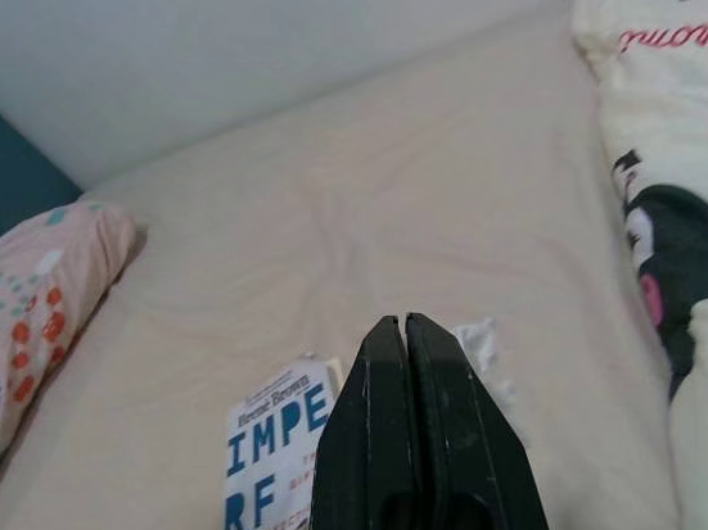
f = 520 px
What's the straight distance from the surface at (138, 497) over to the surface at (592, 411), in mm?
453 mm

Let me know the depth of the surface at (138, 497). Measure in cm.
54.3 cm

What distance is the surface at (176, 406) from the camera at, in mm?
606 mm

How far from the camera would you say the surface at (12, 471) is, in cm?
68.1 cm

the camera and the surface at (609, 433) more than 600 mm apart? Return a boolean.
False

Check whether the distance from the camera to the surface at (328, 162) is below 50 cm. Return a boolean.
False

